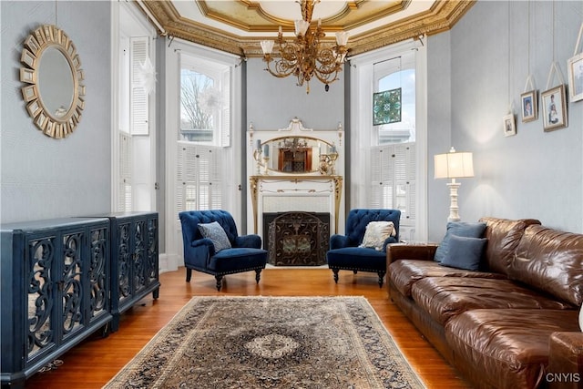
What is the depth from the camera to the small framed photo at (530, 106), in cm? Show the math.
Opposite edges: (528, 91), (530, 121)
Physical span across the line of sight ≈ 29.2 cm
Span in pixels = sqrt((530 - 528)^2 + (121 - 91)^2) = 30 px
Focal length ≈ 350 px
Depth = focal length * physical span / span in pixels = 350 * 29.2 / 30 = 340.7 cm
